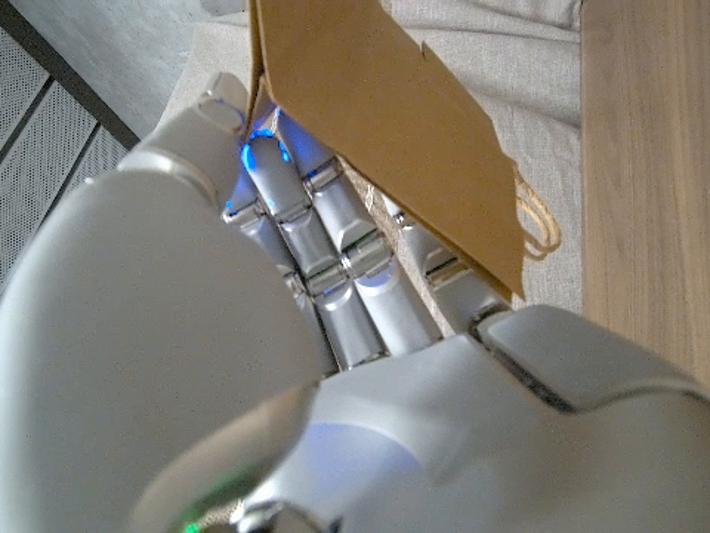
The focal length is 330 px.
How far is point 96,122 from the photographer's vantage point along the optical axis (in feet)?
4.081

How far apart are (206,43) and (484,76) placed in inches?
26.22

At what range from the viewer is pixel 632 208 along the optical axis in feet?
1.237

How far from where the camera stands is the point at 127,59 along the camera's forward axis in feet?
3.494

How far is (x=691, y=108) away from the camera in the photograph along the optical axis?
0.316 meters

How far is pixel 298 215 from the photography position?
4.48 inches

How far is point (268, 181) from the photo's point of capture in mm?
113

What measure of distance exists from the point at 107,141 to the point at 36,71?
295 millimetres

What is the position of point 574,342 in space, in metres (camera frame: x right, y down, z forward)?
(0.041, 0.013, 0.066)

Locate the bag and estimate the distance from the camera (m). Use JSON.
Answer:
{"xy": [380, 125], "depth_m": 0.105}

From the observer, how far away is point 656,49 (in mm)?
386

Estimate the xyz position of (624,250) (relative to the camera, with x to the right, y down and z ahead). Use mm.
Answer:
(285, -15, 379)

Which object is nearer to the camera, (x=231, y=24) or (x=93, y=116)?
(x=231, y=24)

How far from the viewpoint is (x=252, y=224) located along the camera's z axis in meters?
0.115

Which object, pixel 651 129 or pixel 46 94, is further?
pixel 46 94

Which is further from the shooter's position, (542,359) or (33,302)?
(542,359)

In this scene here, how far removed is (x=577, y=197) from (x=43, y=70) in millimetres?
1586
